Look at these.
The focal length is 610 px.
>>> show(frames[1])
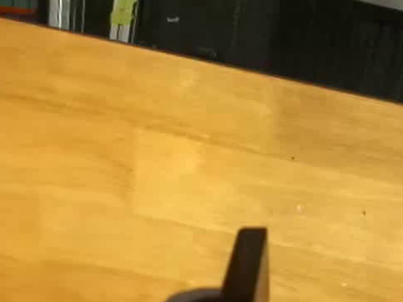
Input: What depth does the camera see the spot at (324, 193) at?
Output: 53.8 centimetres
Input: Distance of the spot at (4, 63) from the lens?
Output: 60.3 centimetres
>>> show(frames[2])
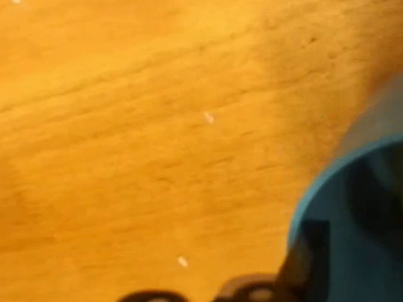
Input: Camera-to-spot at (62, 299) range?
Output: 34.6 centimetres
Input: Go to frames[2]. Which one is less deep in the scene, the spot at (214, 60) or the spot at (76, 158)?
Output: the spot at (214, 60)
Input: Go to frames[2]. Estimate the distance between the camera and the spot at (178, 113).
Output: 27.7 centimetres
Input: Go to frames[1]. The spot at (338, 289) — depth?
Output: 54.7 centimetres
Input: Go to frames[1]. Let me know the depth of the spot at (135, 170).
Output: 58.4 centimetres
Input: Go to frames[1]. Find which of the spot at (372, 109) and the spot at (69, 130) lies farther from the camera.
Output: the spot at (69, 130)
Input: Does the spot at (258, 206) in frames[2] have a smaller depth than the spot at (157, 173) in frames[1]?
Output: yes
